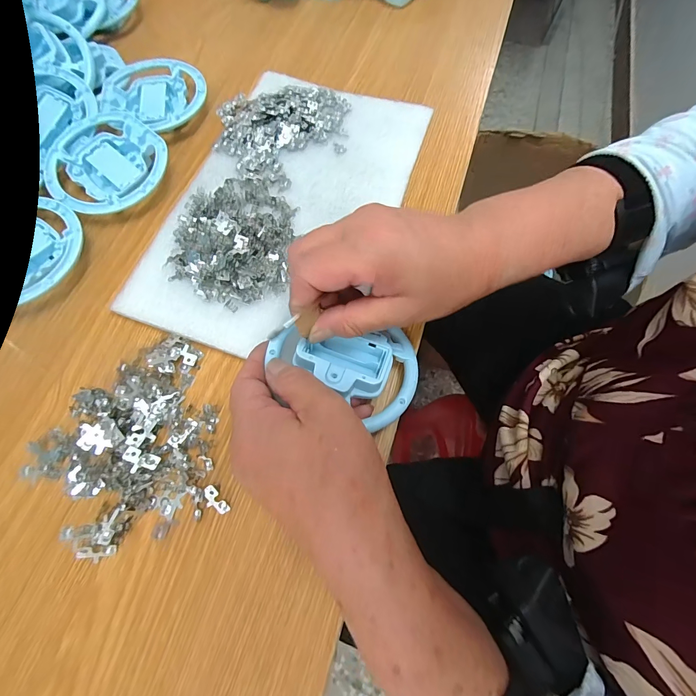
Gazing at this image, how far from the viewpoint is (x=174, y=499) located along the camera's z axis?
0.760ft

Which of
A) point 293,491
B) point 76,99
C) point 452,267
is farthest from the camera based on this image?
point 76,99

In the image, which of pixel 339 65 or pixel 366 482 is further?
pixel 339 65

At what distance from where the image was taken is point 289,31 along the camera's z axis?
440 millimetres

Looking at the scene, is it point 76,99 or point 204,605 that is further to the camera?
point 76,99

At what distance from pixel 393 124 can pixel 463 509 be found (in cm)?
39.0

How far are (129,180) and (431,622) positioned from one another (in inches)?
15.25

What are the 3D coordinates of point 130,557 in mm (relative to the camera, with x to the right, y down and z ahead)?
(-137, 132, 221)

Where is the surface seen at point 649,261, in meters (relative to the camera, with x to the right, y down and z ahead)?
(0.219, -0.063, 0.255)

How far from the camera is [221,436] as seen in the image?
247 mm

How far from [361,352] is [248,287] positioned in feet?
0.341

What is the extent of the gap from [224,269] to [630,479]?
302 millimetres

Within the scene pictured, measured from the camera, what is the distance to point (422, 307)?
206mm

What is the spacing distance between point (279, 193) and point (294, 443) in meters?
0.239

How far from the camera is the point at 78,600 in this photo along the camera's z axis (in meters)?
0.212

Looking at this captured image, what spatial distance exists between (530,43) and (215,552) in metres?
2.345

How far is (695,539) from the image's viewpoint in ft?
0.511

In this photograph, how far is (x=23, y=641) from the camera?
8.02 inches

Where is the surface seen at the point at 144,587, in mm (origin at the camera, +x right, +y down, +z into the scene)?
(-125, 147, 216)

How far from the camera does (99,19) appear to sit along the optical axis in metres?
0.402

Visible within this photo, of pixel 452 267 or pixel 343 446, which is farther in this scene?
pixel 452 267

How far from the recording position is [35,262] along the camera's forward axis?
287 mm

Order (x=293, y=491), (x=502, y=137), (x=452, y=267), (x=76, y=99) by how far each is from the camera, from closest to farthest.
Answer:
(x=293, y=491) → (x=452, y=267) → (x=76, y=99) → (x=502, y=137)
